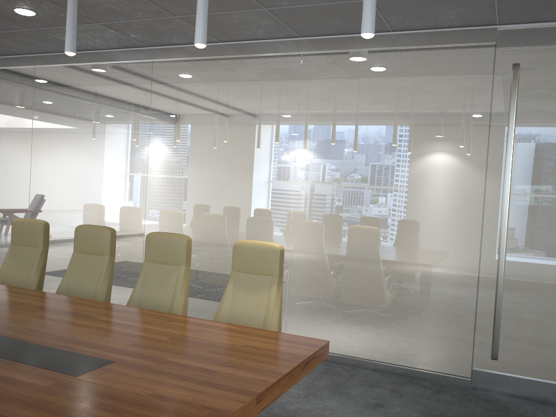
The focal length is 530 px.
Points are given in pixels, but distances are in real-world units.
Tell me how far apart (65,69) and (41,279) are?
11.4ft

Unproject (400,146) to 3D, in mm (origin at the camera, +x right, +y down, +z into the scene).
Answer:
(1258, -633, 5438)

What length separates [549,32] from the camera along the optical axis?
193 inches

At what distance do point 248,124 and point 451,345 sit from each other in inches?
127

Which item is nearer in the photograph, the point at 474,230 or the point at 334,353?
the point at 474,230

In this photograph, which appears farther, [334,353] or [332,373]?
[334,353]

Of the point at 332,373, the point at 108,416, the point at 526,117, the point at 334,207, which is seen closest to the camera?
the point at 108,416

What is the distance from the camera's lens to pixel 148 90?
6707 mm

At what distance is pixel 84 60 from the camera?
7.08m

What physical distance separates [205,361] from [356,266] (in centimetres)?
309

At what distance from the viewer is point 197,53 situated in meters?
6.38

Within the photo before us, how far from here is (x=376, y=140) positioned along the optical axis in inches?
218

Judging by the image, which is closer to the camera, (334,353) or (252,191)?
(334,353)

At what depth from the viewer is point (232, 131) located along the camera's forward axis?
6228mm

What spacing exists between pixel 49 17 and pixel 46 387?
4571 millimetres

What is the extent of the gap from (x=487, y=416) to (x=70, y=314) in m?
3.48

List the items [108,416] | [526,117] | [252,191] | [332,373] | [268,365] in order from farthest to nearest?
[252,191] → [332,373] → [526,117] → [268,365] → [108,416]

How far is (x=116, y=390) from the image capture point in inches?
92.1

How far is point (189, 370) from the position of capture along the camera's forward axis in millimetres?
2648

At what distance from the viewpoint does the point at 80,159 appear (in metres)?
7.16

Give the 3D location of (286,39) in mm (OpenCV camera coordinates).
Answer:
(91, -1874, 5925)

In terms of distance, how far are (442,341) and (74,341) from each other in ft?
11.9

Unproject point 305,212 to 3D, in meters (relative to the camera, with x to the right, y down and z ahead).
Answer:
(0.30, 0.05, 5.86)
